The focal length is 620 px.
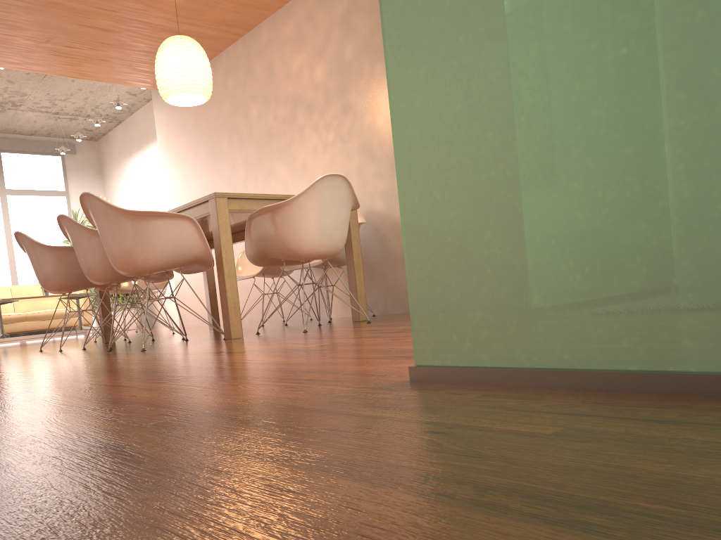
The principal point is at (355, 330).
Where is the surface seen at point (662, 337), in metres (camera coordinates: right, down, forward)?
(0.40, 0.01, 0.82)

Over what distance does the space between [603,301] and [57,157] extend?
11.6 metres

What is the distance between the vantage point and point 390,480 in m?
0.56

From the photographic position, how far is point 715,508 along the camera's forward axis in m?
0.42

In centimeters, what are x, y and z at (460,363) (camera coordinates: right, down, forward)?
(18, 6, 108)

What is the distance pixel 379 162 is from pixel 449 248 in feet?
12.9

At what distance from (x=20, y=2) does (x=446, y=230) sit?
544 cm

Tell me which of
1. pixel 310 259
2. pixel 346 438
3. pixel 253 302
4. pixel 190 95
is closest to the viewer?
pixel 346 438

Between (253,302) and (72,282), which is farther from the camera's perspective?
(253,302)

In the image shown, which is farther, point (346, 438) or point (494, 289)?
point (494, 289)

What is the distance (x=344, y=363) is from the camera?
159 cm

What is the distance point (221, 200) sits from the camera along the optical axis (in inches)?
134

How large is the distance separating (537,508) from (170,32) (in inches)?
250

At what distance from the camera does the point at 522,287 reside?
973 millimetres

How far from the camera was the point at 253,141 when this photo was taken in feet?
20.0

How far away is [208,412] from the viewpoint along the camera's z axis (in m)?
1.05

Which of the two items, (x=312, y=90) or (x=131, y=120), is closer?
(x=312, y=90)

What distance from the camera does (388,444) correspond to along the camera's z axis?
70 centimetres

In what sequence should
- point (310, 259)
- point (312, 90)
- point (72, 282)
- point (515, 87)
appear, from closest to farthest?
point (515, 87) < point (310, 259) < point (72, 282) < point (312, 90)

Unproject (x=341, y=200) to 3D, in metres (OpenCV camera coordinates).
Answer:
(-0.08, -0.75, 3.57)

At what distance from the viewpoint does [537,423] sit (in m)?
0.72

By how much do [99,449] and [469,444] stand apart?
50 centimetres

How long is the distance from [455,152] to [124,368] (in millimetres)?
1549
